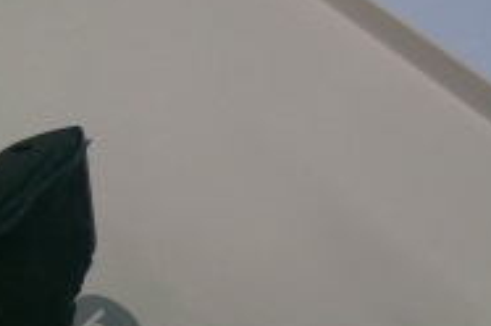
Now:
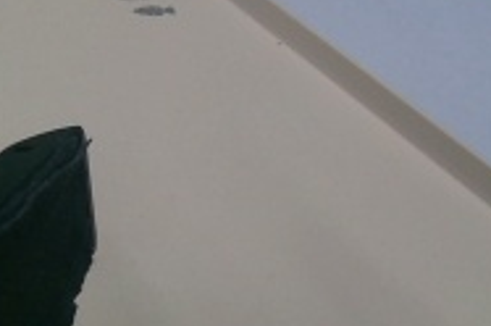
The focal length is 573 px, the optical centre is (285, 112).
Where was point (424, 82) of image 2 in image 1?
[439, 21]
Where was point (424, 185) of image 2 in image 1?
[442, 116]
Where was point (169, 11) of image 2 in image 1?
out of view
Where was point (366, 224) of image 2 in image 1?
[388, 152]
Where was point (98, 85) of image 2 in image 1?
[123, 26]
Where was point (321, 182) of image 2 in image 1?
[343, 114]
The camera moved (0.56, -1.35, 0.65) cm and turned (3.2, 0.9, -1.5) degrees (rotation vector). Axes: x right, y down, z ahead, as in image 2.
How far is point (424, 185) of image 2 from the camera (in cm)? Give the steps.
Match in image 1: (442, 116)
Lens distortion: small
Corrected for the turn = (442, 116) rotated by (-3.2, -0.9, 1.5) degrees = (432, 152)
Disparity in y = 152 − 185 = -33 px
Pixels from centre = 152 − 112 = 40 px
Depth = (focal length × move down − pixels from centre × move ahead) ÷ disparity = (573 × (-1.35) − 40 × 0.65) ÷ (-33) = (-773.55 − 26) ÷ (-33) = -799.55 ÷ (-33) = 24.2 cm
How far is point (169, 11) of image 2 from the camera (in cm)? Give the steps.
Match in image 1: out of view, so can't triangulate
Estimated depth ≈ 27.9 cm
